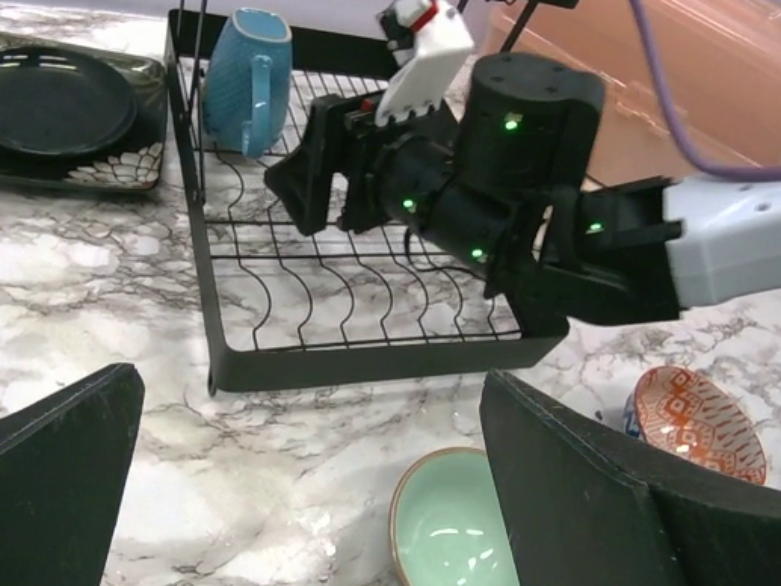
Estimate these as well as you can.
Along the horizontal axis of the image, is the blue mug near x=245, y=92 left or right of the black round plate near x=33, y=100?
right
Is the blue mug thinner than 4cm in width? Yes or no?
No
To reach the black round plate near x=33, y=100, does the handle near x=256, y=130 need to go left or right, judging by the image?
left
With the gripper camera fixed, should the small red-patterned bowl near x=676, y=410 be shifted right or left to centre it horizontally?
left
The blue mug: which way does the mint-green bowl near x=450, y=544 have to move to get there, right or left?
left
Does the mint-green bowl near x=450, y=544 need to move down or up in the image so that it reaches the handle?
up
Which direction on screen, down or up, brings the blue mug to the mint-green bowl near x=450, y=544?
down
